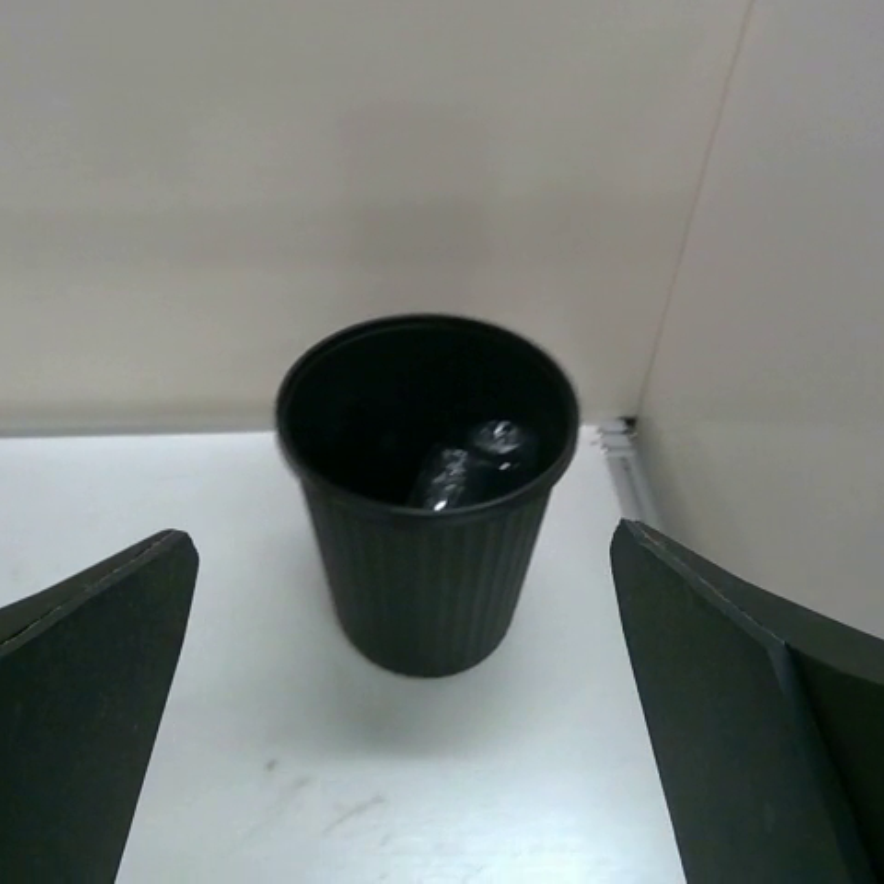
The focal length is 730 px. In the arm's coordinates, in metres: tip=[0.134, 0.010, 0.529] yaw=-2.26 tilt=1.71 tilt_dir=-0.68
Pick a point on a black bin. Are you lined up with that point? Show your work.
Black bin: at (426, 584)
Where the gripper would land, going straight down: below the picture
Gap right in the picture ≈ 0.002 m
Gap up in the picture ≈ 0.248 m
Picture right, in the arm's axes = (cos(yaw), sin(yaw)) = (cos(-2.26), sin(-2.26)) = (-0.636, -0.772)
Picture up, in the arm's axes = (-sin(yaw), cos(yaw)) = (0.772, -0.636)
Move = gap right × picture right + gap up × picture up = 0.002 × (-0.636, -0.772) + 0.248 × (0.772, -0.636) = (0.190, -0.159) m
New position = tip + move = (0.134, 0.010) + (0.190, -0.159) = (0.324, -0.149) m
Distance to move = √(0.190² + (-0.159)²) = 0.248 m
Lined up (within 0.02 m)? 0.248 ≥ 0.02, so no
